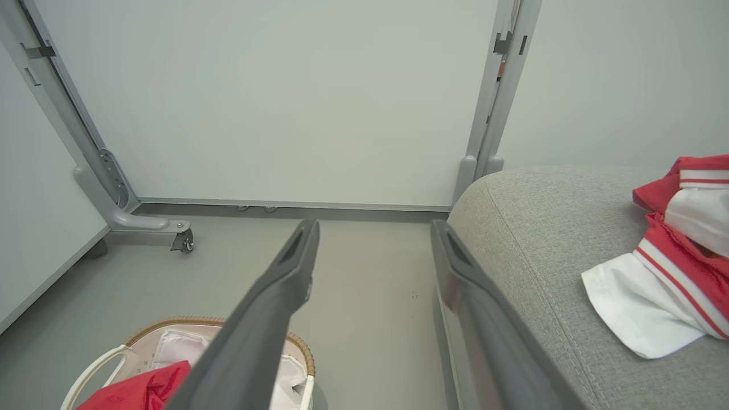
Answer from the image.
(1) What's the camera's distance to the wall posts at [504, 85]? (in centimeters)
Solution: 59.6
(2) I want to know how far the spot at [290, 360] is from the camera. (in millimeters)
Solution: 414
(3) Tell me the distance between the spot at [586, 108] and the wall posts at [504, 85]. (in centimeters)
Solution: 19.6
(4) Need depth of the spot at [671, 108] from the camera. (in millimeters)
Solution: 588
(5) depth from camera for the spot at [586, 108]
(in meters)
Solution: 0.608
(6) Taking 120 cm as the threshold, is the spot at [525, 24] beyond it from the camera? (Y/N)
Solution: N
